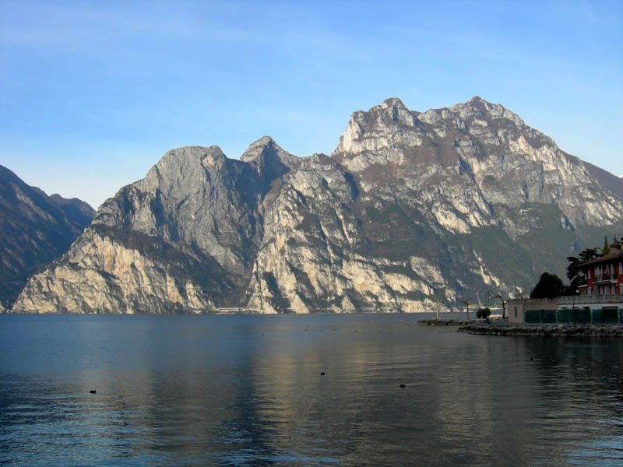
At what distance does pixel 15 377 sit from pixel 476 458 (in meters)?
47.9

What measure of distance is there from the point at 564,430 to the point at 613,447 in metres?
3.23

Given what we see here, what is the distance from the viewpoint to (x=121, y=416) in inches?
1473

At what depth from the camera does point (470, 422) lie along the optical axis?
3231 centimetres

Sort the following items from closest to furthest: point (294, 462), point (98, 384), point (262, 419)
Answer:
point (294, 462), point (262, 419), point (98, 384)

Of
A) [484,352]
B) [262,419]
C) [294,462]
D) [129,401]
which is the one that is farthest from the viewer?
[484,352]

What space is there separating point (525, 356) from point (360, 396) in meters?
30.9

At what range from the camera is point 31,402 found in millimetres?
43812

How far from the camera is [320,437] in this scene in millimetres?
30188

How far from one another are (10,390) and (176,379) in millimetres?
12335

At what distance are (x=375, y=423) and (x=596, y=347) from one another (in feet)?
168

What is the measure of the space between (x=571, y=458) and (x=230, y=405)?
2063cm

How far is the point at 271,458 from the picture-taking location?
87.2 ft

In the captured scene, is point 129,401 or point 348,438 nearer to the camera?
point 348,438

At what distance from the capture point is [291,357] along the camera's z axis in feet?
258

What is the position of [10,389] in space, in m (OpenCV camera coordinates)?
(-22.65, 11.75, 51.56)

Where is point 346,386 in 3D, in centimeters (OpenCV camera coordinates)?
(246, 1063, 4759)

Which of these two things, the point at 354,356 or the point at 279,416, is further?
the point at 354,356

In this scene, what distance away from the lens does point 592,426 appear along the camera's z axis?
100ft

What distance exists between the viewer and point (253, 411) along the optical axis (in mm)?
37656

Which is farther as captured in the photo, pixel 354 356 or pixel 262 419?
pixel 354 356

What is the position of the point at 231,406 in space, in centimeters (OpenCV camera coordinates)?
(-460, 997, 3944)

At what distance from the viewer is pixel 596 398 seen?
126ft
